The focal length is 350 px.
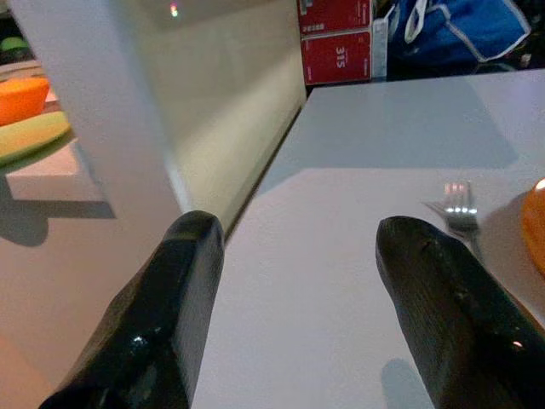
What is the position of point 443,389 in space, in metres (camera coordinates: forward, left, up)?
(0.068, -0.034, -0.037)

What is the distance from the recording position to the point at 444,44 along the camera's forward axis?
0.717 metres

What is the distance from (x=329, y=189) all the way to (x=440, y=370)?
318mm

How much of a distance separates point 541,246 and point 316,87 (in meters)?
0.602

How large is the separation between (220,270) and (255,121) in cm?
40.3

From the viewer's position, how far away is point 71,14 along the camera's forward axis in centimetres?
24.0

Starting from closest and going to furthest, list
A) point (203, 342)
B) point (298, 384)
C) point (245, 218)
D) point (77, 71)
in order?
point (203, 342)
point (298, 384)
point (77, 71)
point (245, 218)

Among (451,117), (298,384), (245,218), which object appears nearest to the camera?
(298,384)

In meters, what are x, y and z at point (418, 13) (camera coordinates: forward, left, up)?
(0.678, -0.290, 0.370)

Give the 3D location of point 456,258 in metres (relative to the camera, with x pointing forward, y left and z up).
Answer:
(0.071, -0.038, -0.012)

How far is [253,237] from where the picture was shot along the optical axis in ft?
1.089

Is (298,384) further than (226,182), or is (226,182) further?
(226,182)

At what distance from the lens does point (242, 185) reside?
43.9cm

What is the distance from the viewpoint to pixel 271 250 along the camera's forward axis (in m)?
0.310

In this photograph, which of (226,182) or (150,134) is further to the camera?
(226,182)

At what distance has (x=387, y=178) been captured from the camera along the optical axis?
37.8 centimetres

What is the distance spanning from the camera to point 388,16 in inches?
27.17

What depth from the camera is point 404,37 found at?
709mm

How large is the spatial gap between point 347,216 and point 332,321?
124mm

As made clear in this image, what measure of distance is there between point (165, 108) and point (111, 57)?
0.055m

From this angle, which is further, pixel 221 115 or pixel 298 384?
pixel 221 115

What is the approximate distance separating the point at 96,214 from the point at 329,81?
55.8 centimetres

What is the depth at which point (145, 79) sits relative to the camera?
267 mm
